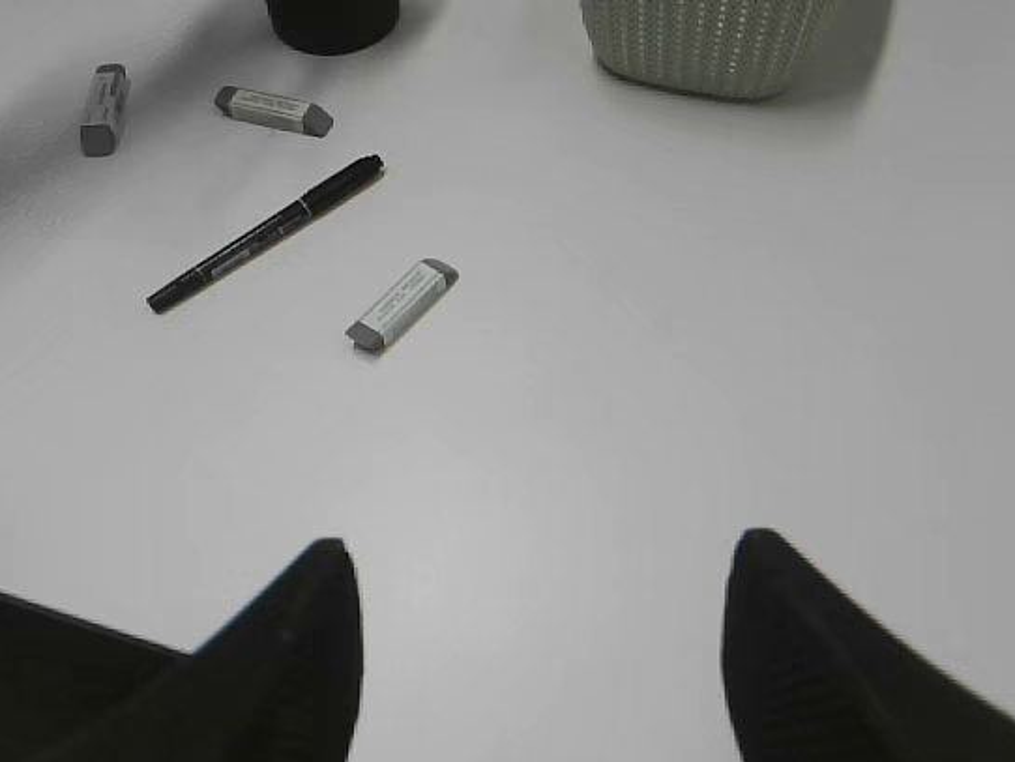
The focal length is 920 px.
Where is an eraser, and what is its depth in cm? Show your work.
Position in the image: (272, 111)
Opposite edges: (215, 99), (333, 123)
Span in the image = sqrt((333 - 215)^2 + (123 - 99)^2) = 120 px
True span: about 6.7 cm
Depth = focal length * true span / span in the image = 920 * 6.7 / 120 = 51.4 cm
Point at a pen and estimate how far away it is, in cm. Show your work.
Position in the image: (354, 176)
Opposite edges: (150, 308), (380, 160)
Span in the image = sqrt((380 - 150)^2 + (308 - 160)^2) = 274 px
True span: about 13.8 cm
Depth = focal length * true span / span in the image = 920 * 13.8 / 274 = 46.3 cm
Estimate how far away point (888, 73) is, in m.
0.523
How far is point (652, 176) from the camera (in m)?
0.485
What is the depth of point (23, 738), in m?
1.135
